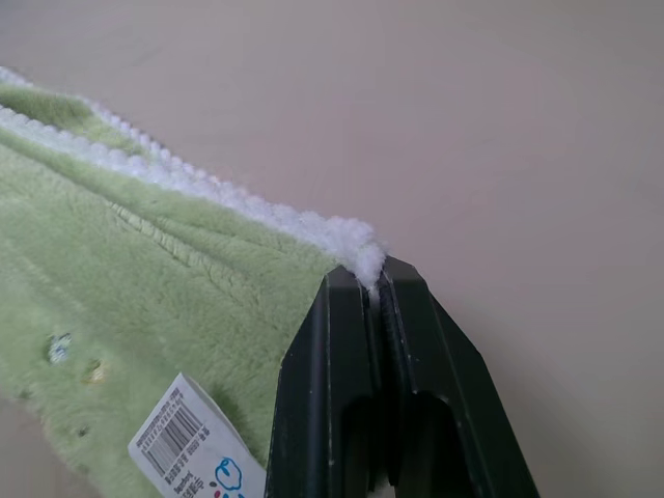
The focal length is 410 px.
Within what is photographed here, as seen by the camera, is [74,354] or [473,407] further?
[74,354]

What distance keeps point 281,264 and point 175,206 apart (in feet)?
0.152

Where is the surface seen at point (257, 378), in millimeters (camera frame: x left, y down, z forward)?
(17, 33, 104)

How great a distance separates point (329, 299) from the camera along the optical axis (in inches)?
2.84

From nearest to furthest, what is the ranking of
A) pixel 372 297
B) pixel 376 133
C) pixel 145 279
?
pixel 372 297 → pixel 145 279 → pixel 376 133

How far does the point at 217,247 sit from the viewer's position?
117 mm

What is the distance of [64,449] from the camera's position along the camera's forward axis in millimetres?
124

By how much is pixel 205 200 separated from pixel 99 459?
82mm

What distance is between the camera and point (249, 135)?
186 mm

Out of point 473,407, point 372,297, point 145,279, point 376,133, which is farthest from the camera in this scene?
point 376,133

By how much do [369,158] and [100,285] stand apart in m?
0.113

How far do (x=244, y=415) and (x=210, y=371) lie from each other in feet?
0.048

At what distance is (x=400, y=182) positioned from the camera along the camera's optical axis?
0.164m

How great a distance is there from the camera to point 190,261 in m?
0.118

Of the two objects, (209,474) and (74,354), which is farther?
(74,354)

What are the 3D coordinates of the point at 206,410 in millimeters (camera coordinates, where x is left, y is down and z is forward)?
(29, 40, 100)

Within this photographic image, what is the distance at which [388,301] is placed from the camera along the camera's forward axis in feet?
0.241

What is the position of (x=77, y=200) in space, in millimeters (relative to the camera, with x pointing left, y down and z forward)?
(88, -17, 144)

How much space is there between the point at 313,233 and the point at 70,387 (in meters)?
0.094

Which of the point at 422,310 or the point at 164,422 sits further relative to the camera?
the point at 164,422

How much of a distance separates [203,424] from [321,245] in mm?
53

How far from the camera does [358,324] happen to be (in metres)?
0.068

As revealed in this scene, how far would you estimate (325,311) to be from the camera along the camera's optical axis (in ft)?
0.231
